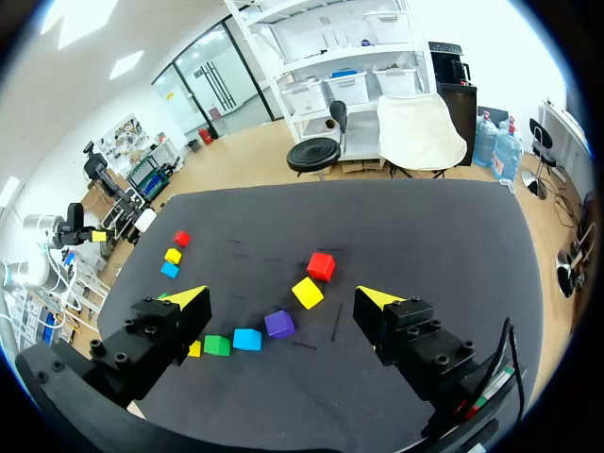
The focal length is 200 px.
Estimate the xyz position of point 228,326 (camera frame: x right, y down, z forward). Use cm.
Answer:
(-10.1, 18.1, 29.3)

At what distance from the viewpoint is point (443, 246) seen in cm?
24.1

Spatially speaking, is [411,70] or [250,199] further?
[411,70]

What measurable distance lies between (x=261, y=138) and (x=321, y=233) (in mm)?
3070

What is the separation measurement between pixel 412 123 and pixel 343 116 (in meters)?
0.545

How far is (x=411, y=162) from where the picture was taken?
94.3cm

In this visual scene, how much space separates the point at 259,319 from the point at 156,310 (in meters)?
0.255

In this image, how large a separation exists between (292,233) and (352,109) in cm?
122.4

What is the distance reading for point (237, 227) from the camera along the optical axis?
1.505ft

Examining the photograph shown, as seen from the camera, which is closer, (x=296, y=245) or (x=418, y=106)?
(x=296, y=245)

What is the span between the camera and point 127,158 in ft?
10.533

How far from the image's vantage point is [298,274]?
0.318 metres

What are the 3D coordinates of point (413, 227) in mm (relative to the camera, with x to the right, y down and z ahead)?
(208, 14, 286)

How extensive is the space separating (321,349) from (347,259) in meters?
0.145

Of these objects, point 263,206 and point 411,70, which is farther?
point 411,70

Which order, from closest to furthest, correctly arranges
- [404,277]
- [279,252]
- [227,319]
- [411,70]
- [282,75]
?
[404,277], [227,319], [279,252], [411,70], [282,75]

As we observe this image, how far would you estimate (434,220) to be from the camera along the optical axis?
0.276m

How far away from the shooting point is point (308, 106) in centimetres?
128.8

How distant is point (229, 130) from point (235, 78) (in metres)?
1.309

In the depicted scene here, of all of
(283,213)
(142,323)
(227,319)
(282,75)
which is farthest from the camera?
(282,75)

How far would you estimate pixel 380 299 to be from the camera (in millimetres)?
83

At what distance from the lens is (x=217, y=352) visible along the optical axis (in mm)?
235

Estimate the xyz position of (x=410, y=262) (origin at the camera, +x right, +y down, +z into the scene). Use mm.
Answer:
(180, 64, 252)
